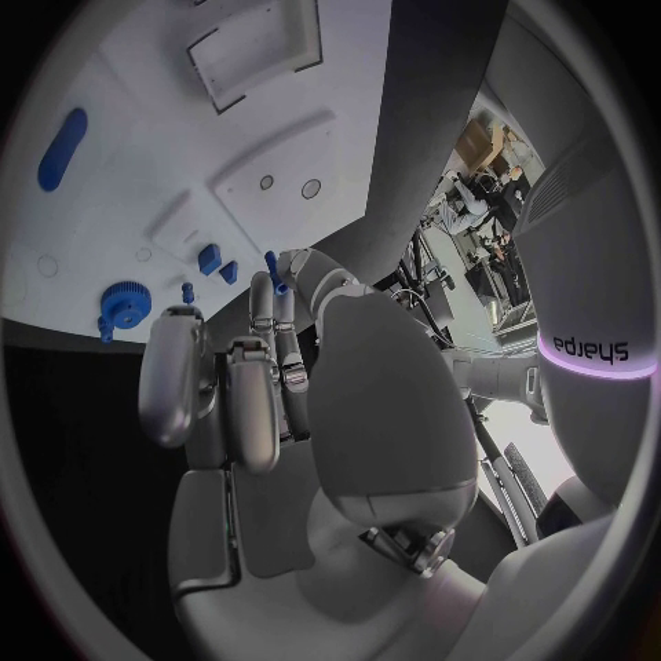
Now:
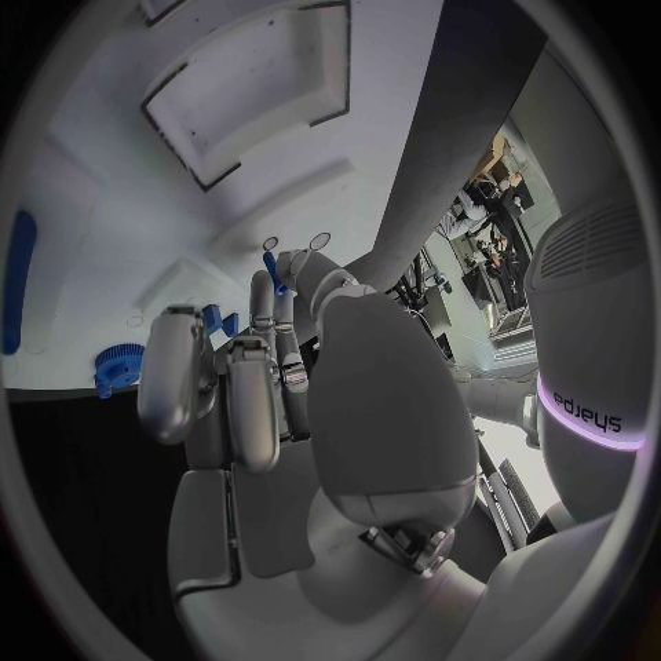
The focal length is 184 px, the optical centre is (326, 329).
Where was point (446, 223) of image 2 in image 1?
[448, 218]
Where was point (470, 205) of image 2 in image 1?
[471, 200]
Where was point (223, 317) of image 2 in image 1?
[223, 263]
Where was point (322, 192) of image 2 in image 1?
[311, 136]
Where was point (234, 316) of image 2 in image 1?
[234, 264]
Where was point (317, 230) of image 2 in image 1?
[308, 176]
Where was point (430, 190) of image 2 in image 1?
[416, 154]
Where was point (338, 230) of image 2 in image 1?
[327, 177]
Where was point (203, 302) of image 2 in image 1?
[205, 237]
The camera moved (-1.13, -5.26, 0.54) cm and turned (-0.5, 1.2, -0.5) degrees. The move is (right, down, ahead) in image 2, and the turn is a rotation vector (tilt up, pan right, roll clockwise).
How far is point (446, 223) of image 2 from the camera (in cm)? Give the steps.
Match in image 1: (448, 218)
Lens distortion: too large to triangulate
Estimated depth ≈ 212.4 cm
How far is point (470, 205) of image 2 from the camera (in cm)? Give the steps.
Match in image 1: (471, 200)
Lens distortion: too large to triangulate
Estimated depth ≈ 172.1 cm
